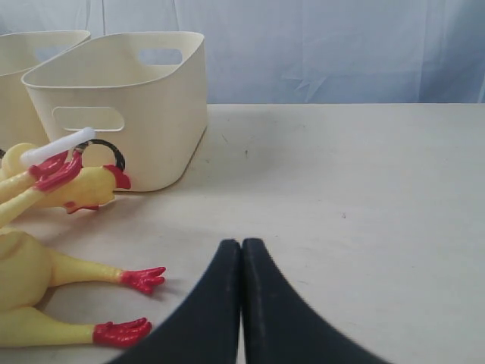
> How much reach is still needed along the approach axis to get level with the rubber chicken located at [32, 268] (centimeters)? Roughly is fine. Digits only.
16
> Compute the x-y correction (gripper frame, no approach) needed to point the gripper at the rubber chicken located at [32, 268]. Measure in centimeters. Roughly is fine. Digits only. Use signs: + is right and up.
(-17, -11)
